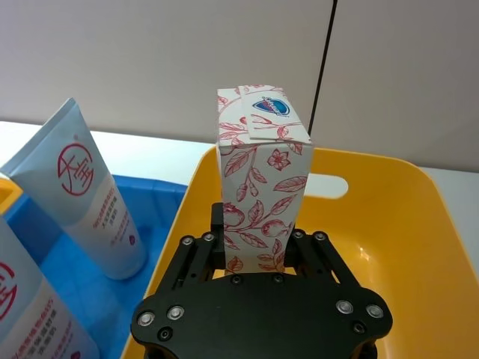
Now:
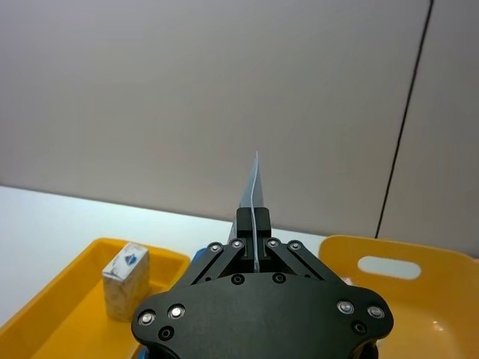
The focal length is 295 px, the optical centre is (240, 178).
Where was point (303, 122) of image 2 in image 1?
out of view
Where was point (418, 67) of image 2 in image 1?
out of view
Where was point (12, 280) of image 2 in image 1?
out of view
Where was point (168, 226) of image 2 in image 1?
hidden
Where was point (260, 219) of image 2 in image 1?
moved
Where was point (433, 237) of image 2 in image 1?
[376, 143]
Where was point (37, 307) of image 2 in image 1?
out of view
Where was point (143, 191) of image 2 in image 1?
out of view
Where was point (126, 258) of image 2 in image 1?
out of view
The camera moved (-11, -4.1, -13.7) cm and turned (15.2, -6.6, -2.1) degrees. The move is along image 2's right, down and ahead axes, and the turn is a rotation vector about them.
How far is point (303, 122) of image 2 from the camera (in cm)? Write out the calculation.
Match in image 1: out of view, so can't triangulate
Depth by eye ≈ 49.3 cm
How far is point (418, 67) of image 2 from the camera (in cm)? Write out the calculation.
Match in image 1: out of view, so can't triangulate
Depth by eye ≈ 41.4 cm
